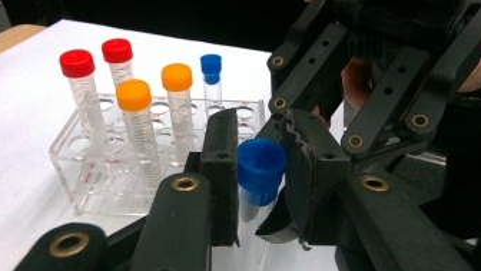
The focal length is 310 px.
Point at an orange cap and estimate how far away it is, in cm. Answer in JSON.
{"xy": [175, 73], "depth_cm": 21.0}
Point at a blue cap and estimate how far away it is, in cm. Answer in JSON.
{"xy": [262, 155], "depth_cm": 10.2}
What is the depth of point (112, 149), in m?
0.227
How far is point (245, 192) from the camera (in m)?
0.106
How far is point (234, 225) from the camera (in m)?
0.080
